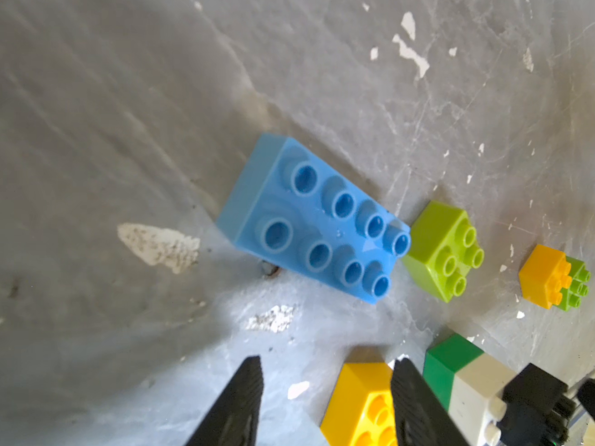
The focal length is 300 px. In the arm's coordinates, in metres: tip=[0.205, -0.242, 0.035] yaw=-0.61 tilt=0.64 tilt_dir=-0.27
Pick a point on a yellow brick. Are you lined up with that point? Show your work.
Yellow brick: at (358, 402)
Going straight down, the gripper lands at: (280, 327)
Offset right in the picture ~ 0.028 m
Offset up in the picture ~ -0.039 m
Picture right, in the arm's axes = (cos(yaw), sin(yaw)) = (cos(-0.61), sin(-0.61)) = (0.820, -0.573)
Picture up, in the arm's axes = (-sin(yaw), cos(yaw)) = (0.573, 0.820)
Move = offset right * picture right + offset up * picture up = 0.028 * (0.820, -0.573) + (-0.039) * (0.573, 0.820) = (0.001, -0.048) m
Goal = tip + move = (0.205, -0.242) + (0.001, -0.048) = (0.206, -0.290) m
Length of the move = sqrt(0.001**2 + (-0.048)**2) = 0.048 m
Lined up (within 0.02 m)? 0.048 >= 0.02, so no
